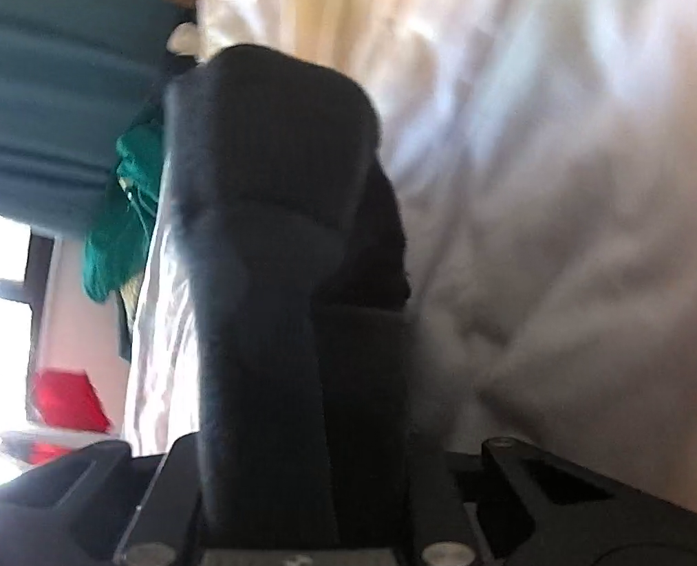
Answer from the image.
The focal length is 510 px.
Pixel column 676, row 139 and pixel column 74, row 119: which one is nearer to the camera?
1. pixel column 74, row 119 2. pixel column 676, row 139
2.
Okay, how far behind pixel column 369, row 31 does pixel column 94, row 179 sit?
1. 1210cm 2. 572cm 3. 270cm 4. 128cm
4.
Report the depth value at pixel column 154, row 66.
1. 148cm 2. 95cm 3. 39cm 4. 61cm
1.
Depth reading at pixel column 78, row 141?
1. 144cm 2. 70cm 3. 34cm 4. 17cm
1.
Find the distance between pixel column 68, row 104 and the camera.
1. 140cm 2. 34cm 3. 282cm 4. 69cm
1.
